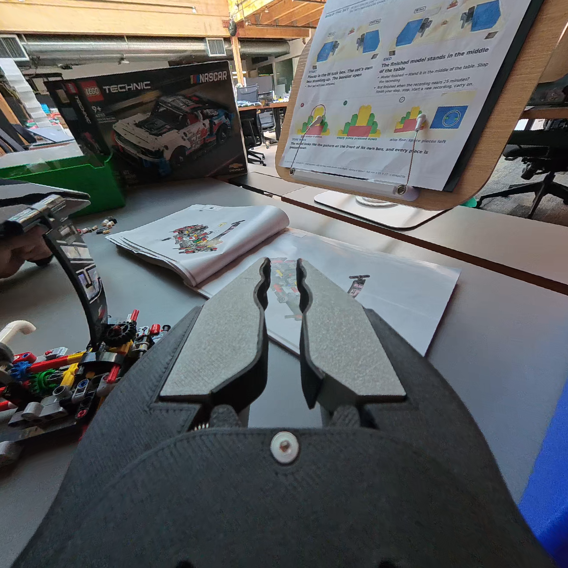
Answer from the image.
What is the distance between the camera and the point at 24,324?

19.0 cm

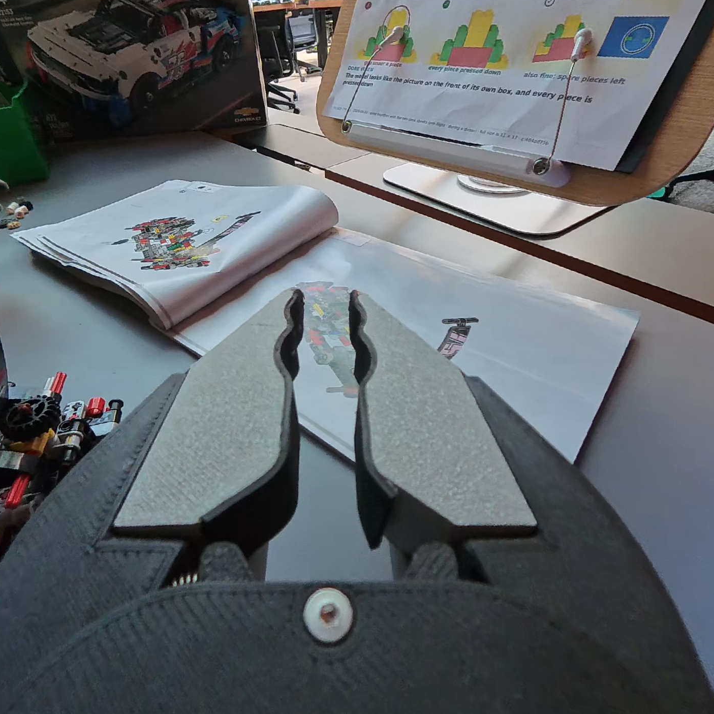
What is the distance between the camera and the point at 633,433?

21.9 cm

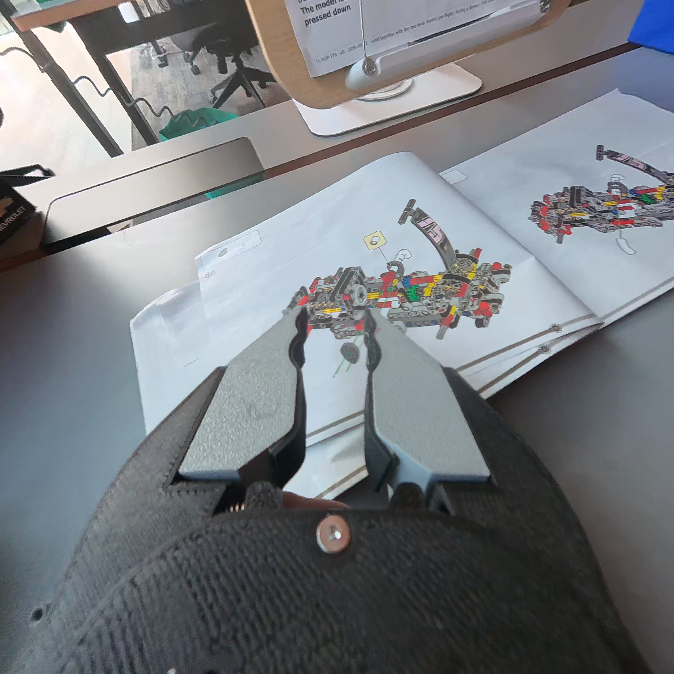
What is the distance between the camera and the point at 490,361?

15.7 cm

